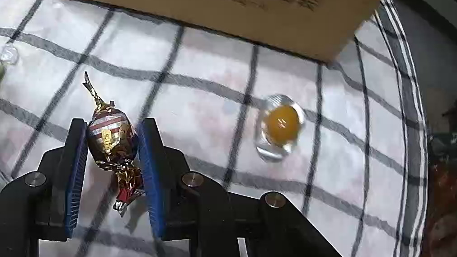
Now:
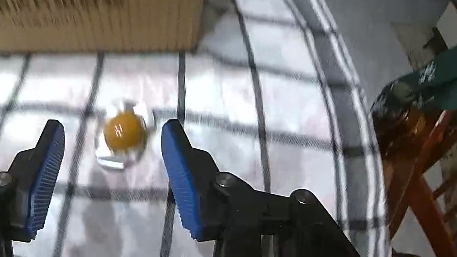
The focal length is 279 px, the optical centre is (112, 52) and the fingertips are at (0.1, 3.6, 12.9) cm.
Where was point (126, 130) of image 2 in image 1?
[288, 124]
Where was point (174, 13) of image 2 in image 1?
[339, 30]
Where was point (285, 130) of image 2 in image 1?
[379, 150]
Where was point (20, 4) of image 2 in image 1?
out of view
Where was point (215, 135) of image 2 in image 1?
[340, 143]
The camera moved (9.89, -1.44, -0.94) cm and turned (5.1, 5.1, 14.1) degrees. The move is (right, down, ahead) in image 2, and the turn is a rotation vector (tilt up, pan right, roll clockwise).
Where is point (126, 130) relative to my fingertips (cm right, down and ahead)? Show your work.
Same point in image 1: (288, 124)
Lens distortion: too large to triangulate
Depth by eye ≈ 15.9 cm
Right of the camera ≈ 0.8 cm
Down from the camera ≈ 4.6 cm
From the fingertips = (right, down, depth) - fingertips = (0.8, 4.6, 15.9) - (0.1, 3.6, 12.9) = (0.7, 1.0, 3.0) cm
Is that point where the fingertips would close? no
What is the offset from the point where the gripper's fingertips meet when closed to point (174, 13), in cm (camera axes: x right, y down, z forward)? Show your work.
Same point in image 1: (339, 30)
Lens distortion: too large to triangulate
Depth by eye ≈ 17.0 cm
Right of the camera = (x - centre x) × depth / focal length = (174 - 112) × 17.0 / 279 = 3.8 cm
Down from the camera = (y - centre y) × depth / focal length = (13 - 52) × 17.0 / 279 = -2.4 cm
From the fingertips = (right, down, depth) - fingertips = (3.8, -2.4, 17.0) - (0.1, 3.6, 12.9) = (3.7, -6.0, 4.1) cm
Is that point where the fingertips would close? no
